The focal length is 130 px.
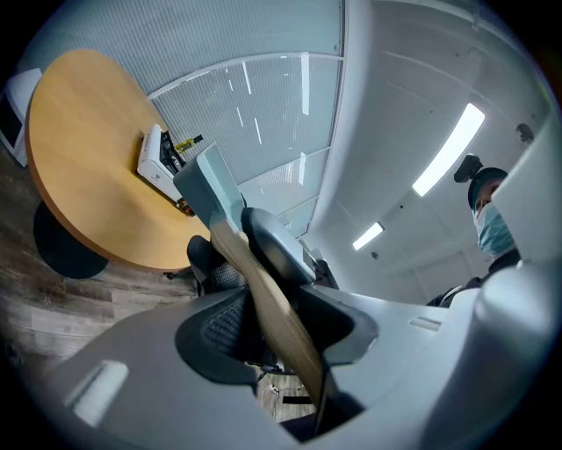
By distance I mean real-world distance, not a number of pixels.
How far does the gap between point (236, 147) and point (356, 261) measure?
13.514ft

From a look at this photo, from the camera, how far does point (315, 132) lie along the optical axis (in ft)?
4.35

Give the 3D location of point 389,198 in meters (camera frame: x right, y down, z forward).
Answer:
(2.197, -0.514, 2.198)

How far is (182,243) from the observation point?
37.6 cm

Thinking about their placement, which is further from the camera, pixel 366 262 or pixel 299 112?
pixel 366 262

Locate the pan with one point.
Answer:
(212, 184)

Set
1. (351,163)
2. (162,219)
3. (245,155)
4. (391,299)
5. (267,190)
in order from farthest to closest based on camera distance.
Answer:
(391,299) → (351,163) → (267,190) → (245,155) → (162,219)

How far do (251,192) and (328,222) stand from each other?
2920 mm

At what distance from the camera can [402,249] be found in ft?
7.75

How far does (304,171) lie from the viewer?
1807 mm

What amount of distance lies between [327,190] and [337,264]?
8.848ft

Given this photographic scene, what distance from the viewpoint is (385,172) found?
2.00m

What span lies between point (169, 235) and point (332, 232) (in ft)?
13.45

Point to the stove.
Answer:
[158, 158]

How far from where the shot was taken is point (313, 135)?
1356 mm

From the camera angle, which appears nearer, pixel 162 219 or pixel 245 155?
pixel 162 219

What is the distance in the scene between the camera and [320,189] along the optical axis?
2406mm

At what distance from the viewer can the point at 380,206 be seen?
7.957 ft

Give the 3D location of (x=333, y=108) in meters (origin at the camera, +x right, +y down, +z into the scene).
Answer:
(0.589, -1.281, 1.136)
